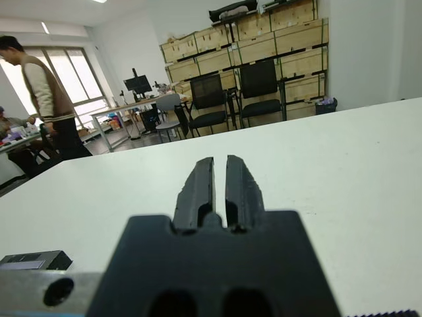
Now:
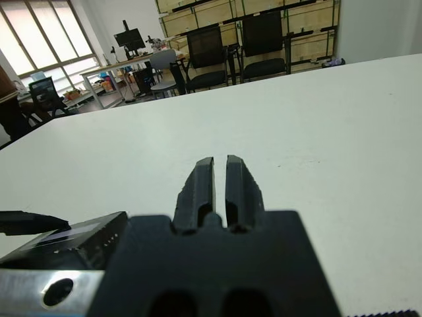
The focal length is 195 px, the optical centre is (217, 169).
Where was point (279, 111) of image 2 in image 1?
[278, 157]
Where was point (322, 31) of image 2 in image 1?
[313, 75]
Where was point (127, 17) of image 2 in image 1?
[136, 65]
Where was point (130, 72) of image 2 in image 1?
[137, 112]
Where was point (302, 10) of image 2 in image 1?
[294, 58]
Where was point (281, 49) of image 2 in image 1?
[276, 92]
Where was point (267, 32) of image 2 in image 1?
[263, 77]
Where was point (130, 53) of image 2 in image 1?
[138, 95]
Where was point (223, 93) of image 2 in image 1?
[224, 137]
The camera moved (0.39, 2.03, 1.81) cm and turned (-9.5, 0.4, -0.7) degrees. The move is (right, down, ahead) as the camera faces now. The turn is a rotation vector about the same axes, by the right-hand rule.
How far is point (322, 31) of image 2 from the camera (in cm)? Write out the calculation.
In image 1: (313, 75)
Lens distortion: small
With the camera's turn undone = (313, 75) rotated by (9.5, -0.4, 0.7) degrees = (322, 33)
Parallax in y = 33 − 31 = 2 px, too small to triangulate
Depth by eye ≈ 207.9 cm
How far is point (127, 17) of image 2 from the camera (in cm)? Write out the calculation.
In image 1: (136, 65)
Lens distortion: small
With the camera's turn undone = (136, 65) rotated by (9.5, -0.4, 0.7) degrees = (127, 17)
Parallax in x = 127 − 127 = 0 px, too small to triangulate
Depth by eye ≈ 344.2 cm
